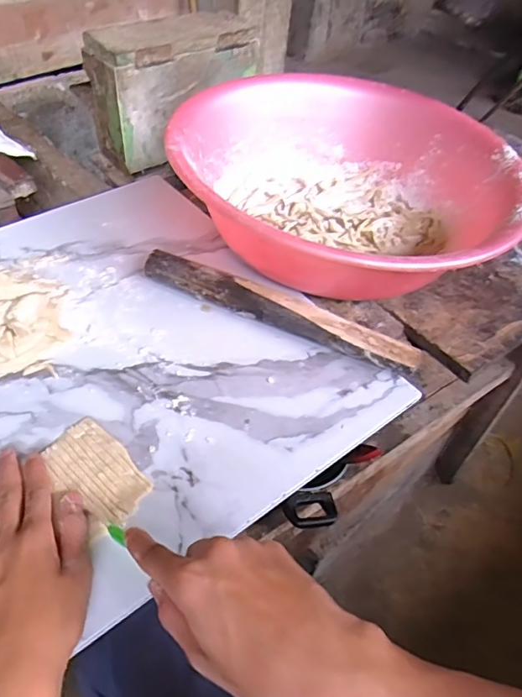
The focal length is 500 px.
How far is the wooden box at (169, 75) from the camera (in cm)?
106.6
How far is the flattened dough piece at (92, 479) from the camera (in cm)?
41.3
